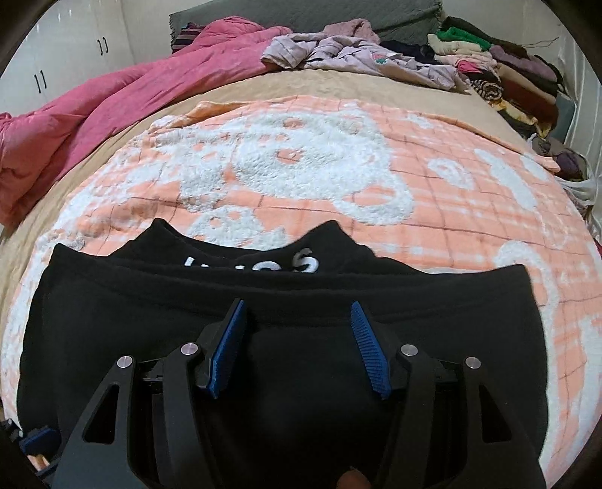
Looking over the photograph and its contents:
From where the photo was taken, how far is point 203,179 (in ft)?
0.67

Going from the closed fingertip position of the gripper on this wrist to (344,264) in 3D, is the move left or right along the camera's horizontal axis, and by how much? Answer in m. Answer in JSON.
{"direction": "right", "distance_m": 0.026}

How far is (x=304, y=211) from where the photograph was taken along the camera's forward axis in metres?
0.19

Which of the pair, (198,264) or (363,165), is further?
(363,165)

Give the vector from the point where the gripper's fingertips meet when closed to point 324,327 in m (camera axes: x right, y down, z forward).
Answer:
(0.012, 0.005, -0.015)

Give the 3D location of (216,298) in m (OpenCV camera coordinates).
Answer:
(-0.047, 0.029, 0.123)

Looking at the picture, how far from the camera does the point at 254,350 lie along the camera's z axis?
0.11 metres

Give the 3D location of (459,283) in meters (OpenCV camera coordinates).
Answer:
(0.102, 0.023, 0.120)

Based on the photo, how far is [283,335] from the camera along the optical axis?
0.11 meters

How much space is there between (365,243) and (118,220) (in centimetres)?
23.9

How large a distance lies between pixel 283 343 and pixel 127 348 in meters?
0.10

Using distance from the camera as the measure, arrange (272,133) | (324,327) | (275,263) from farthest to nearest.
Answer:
(272,133) → (275,263) → (324,327)

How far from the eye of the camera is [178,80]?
499 mm

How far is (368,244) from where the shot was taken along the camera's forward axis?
0.539 ft

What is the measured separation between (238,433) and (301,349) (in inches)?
2.10

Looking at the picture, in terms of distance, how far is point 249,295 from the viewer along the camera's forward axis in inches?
4.80

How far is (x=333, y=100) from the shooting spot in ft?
1.19

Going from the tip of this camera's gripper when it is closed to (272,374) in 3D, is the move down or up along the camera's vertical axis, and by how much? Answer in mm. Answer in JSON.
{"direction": "down", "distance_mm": 25}

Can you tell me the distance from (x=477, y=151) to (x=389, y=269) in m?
0.31

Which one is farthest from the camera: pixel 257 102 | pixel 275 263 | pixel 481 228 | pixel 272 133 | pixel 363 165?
pixel 257 102

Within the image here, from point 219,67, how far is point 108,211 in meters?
0.62

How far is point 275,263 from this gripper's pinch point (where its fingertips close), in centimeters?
3.2

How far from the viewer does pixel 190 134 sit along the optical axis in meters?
0.29

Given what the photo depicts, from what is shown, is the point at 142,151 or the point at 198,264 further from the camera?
the point at 142,151

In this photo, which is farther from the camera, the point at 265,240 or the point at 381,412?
the point at 265,240

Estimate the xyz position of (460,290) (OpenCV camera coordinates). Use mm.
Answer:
(101, 27, 117)

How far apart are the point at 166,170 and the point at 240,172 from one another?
0.12m
